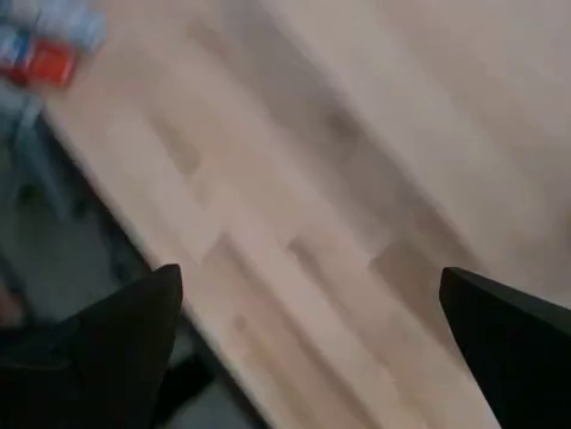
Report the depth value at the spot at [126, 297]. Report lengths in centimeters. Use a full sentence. The range from the camera to the spot at [126, 297] is 8.0 cm.
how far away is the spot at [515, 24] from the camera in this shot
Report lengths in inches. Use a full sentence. From the lens, the spot at [515, 24] is about 9.4 in away.
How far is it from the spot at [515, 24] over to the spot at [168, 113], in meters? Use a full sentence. The actual distance between the spot at [515, 24] and the spot at [168, 113] is close to 0.326 m.
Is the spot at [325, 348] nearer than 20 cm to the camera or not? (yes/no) No.
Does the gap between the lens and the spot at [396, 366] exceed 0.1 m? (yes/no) Yes.
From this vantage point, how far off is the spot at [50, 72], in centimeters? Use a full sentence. The spot at [50, 72] appears at a camera distance of 44.9 cm.
